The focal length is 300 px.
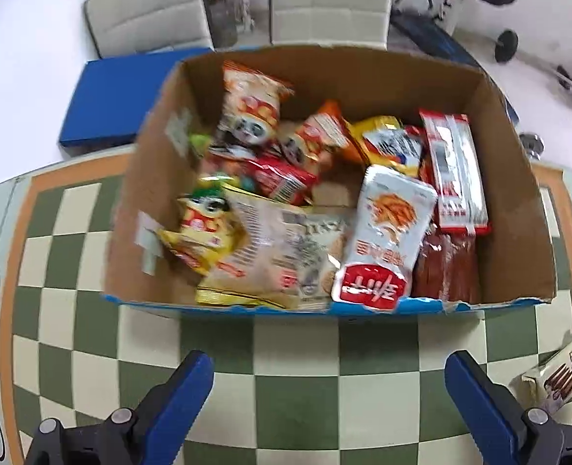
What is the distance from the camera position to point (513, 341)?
0.799 ft

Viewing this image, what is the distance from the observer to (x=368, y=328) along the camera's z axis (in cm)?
26.6

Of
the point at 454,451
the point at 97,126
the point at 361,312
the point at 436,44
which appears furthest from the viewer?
the point at 436,44

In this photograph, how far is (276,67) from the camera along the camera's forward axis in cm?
28.5

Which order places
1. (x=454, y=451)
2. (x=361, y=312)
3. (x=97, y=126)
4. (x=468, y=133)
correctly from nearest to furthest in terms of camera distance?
(x=361, y=312) → (x=454, y=451) → (x=468, y=133) → (x=97, y=126)

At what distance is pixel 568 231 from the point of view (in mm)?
282

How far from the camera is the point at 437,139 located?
26.6cm

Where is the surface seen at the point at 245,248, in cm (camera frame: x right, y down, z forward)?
(-3.1, 1.2, 22.8)

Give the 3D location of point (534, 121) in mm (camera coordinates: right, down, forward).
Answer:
(1474, -753, 1278)

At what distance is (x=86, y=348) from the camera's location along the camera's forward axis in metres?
0.283

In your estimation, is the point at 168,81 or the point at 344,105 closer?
the point at 168,81

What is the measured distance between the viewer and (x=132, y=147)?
37.7 cm

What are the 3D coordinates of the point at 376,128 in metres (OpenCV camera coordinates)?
(0.099, -0.120, 0.316)

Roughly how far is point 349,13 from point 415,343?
100.7 centimetres

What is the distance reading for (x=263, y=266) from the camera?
228 millimetres

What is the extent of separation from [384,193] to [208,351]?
22.4 centimetres

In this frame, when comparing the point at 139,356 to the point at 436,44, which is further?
the point at 436,44

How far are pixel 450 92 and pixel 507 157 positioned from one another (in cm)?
10.8

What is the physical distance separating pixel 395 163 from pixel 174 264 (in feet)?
0.794

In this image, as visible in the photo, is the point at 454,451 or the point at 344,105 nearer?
the point at 454,451

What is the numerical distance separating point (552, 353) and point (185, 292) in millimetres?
427

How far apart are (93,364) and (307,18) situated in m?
1.066

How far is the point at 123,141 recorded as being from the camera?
735 mm
